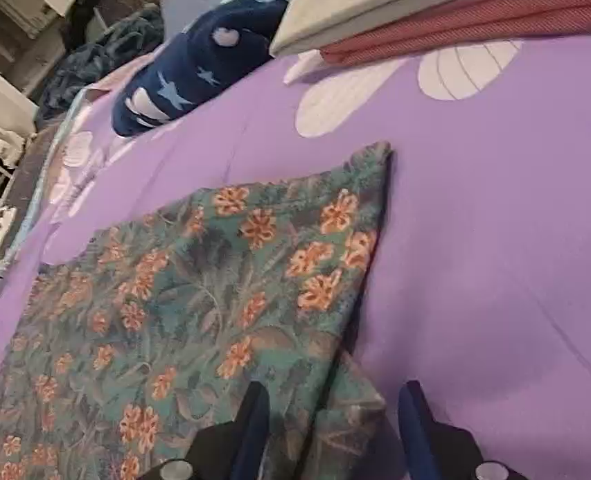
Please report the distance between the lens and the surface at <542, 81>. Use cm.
14.0 cm
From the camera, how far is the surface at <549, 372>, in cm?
8.5 cm
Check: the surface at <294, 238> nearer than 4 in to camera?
no
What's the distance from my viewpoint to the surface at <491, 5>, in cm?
17.0 cm
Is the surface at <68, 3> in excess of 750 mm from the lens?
yes
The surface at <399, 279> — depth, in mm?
130 mm
